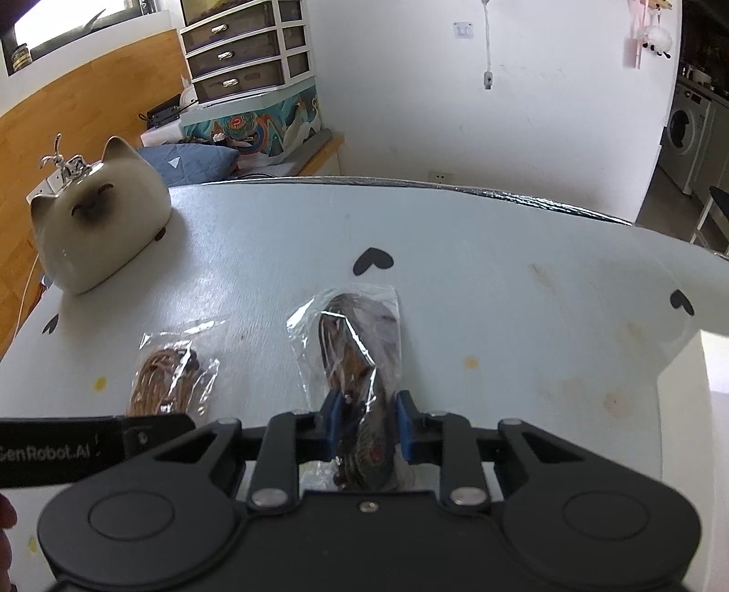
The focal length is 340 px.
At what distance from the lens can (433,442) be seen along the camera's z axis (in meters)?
0.090

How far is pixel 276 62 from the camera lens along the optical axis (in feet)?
2.319

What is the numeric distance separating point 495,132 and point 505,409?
1.030 m

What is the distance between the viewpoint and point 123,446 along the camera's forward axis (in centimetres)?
8.9

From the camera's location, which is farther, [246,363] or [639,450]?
[246,363]

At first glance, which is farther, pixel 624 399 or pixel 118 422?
pixel 624 399

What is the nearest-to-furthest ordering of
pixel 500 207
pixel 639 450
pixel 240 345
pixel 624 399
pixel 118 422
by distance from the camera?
pixel 118 422
pixel 639 450
pixel 624 399
pixel 240 345
pixel 500 207

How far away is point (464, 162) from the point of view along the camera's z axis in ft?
3.385

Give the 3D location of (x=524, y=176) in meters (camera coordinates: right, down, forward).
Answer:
(0.512, -0.472, 0.994)

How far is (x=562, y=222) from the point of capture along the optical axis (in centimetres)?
26.1

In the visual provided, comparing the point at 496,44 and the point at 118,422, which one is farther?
the point at 496,44

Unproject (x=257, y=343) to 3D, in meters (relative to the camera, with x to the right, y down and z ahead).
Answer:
(-0.074, 0.018, 0.210)

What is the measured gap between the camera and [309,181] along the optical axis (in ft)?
1.109

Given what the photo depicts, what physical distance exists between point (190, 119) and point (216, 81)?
141mm

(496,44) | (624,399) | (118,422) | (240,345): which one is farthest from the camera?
(496,44)

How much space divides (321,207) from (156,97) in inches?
45.46

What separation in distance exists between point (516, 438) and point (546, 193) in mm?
1184

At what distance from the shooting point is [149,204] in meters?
0.290

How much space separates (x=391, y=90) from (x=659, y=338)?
1.044m

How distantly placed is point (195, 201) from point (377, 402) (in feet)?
1.155

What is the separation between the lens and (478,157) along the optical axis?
100.1 cm

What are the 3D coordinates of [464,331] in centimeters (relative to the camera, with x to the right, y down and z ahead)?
(5.6, 0.9, 20.1)

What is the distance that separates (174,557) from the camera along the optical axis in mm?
36
